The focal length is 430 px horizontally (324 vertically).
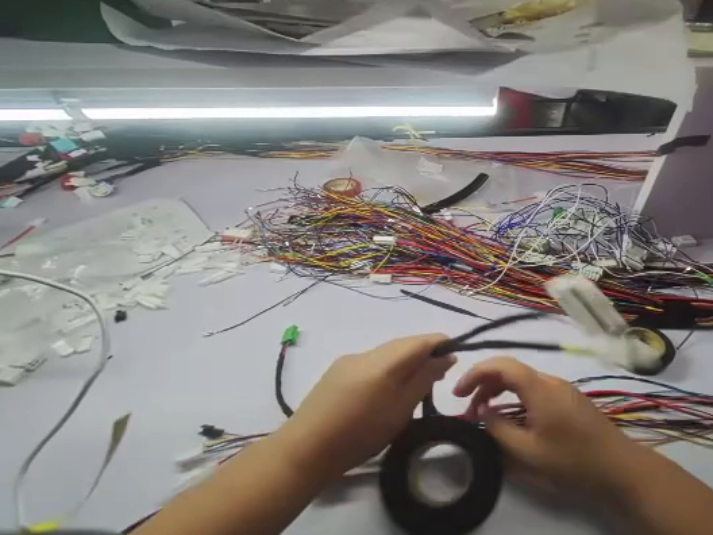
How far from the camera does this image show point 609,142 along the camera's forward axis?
0.72 m

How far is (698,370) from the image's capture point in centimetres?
39.7

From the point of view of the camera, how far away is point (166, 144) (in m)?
0.88

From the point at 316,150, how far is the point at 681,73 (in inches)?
28.39

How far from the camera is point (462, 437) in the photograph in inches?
13.44

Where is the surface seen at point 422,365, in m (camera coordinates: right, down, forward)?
(0.047, 0.085, 0.312)

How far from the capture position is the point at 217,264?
2.034ft

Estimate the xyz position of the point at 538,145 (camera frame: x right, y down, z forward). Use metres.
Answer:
(0.346, -0.305, 0.737)

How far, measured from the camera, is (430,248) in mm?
549

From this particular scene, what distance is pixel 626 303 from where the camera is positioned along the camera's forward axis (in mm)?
456

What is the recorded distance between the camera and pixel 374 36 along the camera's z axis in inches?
7.62

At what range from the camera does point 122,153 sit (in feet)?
2.97

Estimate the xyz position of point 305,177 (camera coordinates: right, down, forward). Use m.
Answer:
(-0.089, -0.205, 0.760)

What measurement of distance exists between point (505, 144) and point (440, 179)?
0.19 m

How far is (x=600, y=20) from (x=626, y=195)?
33.6 cm
